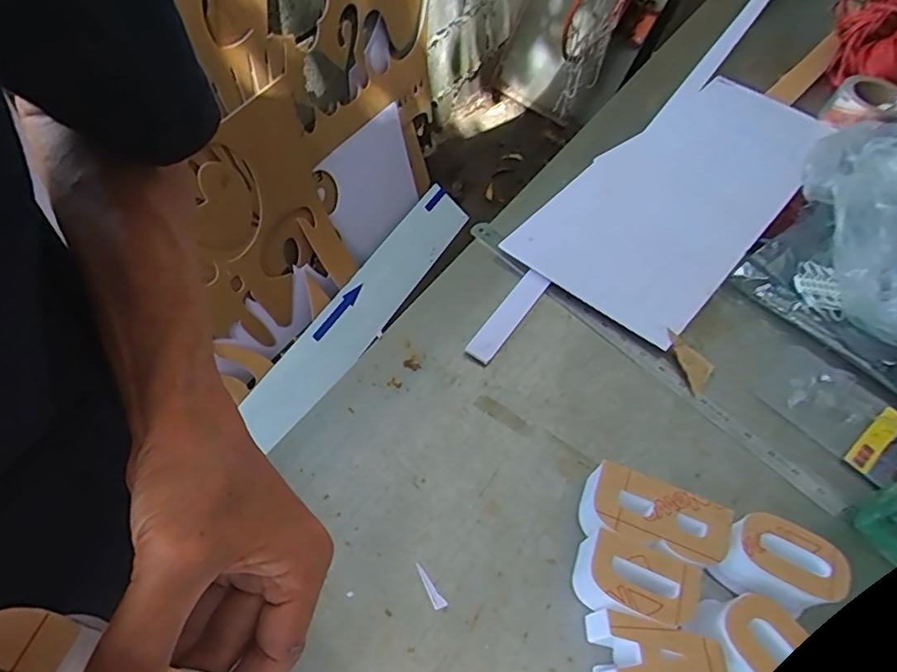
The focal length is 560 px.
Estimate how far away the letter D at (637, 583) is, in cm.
45.3
